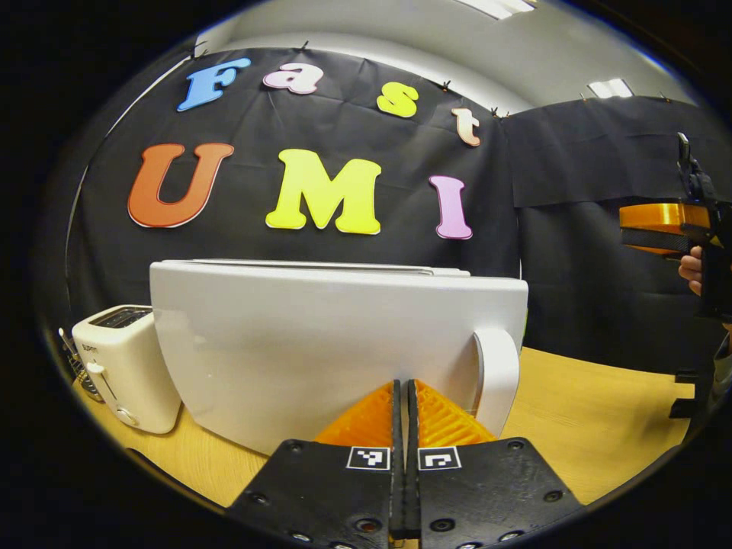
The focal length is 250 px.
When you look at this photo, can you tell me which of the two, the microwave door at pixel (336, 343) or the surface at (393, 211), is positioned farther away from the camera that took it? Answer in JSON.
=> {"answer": "surface at (393, 211)"}
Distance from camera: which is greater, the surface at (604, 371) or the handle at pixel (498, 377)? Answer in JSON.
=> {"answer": "surface at (604, 371)"}
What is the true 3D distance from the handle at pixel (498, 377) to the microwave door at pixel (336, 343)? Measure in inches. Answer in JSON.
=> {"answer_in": 3.6}
